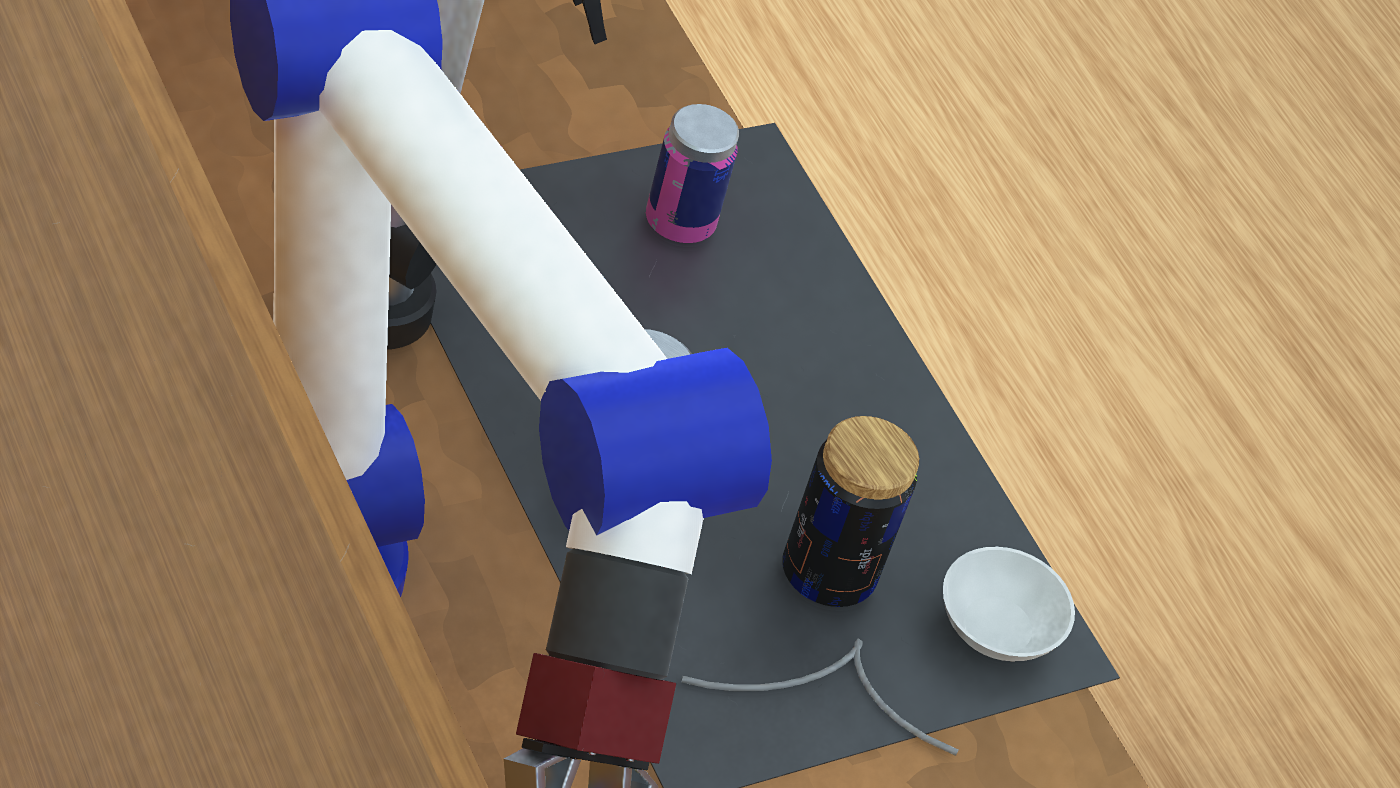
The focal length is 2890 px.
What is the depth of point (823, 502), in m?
2.079
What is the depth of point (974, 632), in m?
2.161
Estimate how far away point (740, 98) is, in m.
3.864
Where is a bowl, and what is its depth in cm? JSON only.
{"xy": [1007, 603], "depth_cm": 218.5}
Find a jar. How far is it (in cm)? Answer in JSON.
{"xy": [851, 511], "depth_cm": 206.7}
